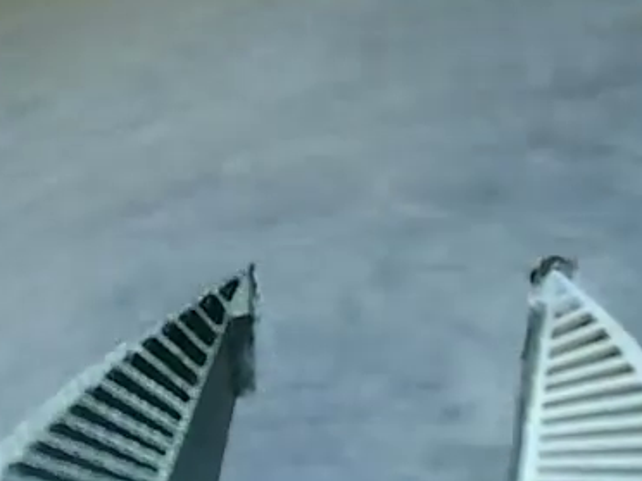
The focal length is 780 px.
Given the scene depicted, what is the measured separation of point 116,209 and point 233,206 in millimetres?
56

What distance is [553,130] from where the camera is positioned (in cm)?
23.9

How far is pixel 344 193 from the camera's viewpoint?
0.861ft

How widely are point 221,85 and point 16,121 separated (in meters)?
0.117

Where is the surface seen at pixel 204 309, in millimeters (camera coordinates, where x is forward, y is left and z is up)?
(122, 18, -11)

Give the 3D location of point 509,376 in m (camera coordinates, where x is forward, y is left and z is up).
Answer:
(0.216, -0.050, -0.036)

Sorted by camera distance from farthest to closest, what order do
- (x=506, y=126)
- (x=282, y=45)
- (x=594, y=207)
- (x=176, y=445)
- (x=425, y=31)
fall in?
(x=282, y=45)
(x=425, y=31)
(x=506, y=126)
(x=594, y=207)
(x=176, y=445)

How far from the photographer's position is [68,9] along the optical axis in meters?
0.380

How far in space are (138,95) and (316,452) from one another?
6.90 inches

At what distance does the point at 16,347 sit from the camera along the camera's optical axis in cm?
30.0

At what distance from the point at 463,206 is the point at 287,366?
0.242ft

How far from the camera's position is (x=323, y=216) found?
262 mm

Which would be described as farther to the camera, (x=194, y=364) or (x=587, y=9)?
(x=587, y=9)

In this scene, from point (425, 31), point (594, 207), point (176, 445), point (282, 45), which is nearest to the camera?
point (176, 445)

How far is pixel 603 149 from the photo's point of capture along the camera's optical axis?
0.230 metres

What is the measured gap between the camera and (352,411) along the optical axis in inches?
9.11

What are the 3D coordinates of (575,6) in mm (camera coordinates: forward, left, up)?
(253, -82, 76)

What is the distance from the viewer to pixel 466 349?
0.224 meters

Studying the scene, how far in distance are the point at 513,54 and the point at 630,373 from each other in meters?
0.174

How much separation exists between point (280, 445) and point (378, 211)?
0.257 feet

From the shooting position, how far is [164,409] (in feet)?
0.328

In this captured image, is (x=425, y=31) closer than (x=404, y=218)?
No
